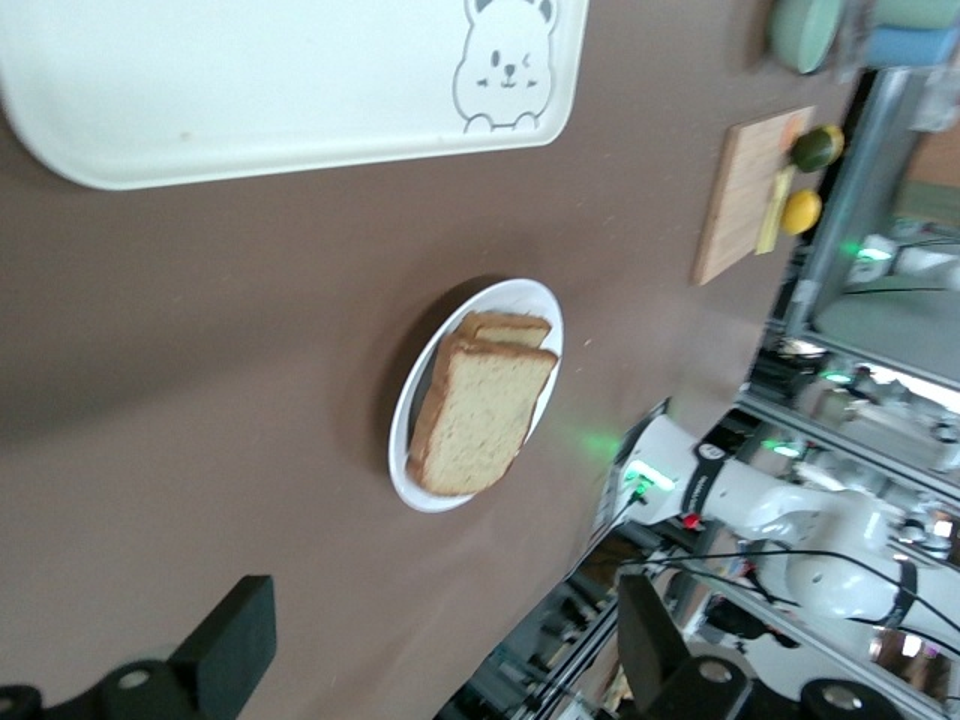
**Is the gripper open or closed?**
It is open.

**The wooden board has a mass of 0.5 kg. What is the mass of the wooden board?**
0.5 kg

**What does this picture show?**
It shows a robot gripper's view of a tabletop with bread slices on a white dish, a pale tray and a wooden board, with a white robot arm nearby.

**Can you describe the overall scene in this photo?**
A brownish tabletop holds a white dish of bread, a pale tray with an animal drawing, and a wooden board with a yellow and a dark green item beside it. Dark gripper fingers reach in from the lower edge. A white robot arm and metal framing fill the right side.

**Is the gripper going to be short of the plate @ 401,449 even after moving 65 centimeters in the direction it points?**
no

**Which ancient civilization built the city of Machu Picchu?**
The Inca civilization built Machu Picchu.

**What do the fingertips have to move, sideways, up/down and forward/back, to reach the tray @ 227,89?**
11.4 centimeters left, 18.5 centimeters up, 13.0 centimeters forward

